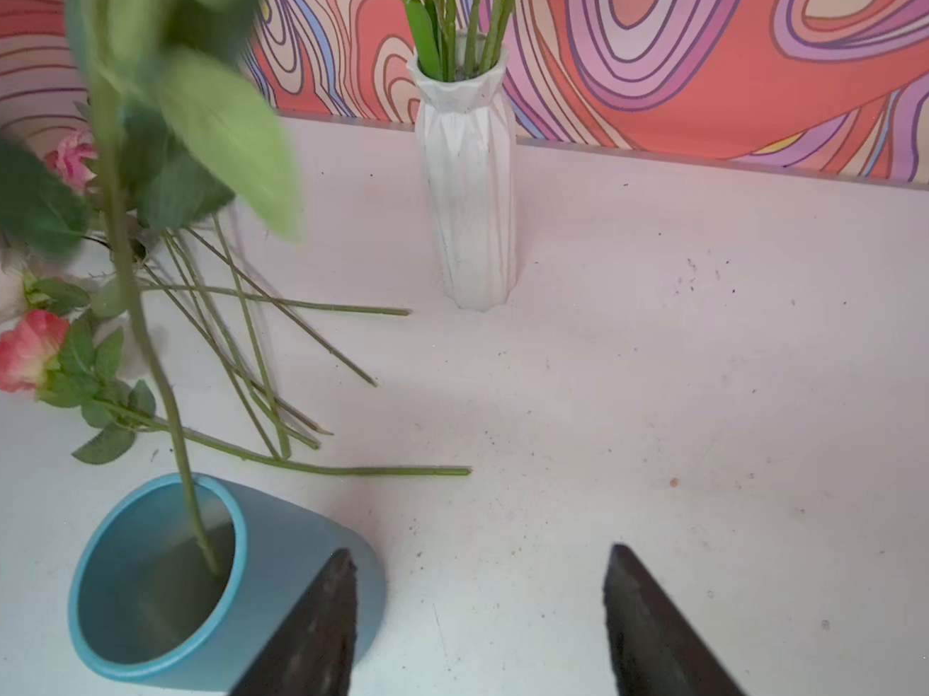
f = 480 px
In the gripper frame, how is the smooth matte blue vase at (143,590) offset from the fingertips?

16.0 cm left, 12.8 cm down, 8.2 cm forward

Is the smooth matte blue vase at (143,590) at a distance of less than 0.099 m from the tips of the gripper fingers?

no

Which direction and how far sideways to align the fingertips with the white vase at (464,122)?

1.2 cm left

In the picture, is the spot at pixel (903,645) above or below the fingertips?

below

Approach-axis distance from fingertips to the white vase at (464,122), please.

30.3 cm

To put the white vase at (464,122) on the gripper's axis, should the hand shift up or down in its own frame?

up

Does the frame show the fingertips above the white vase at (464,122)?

no

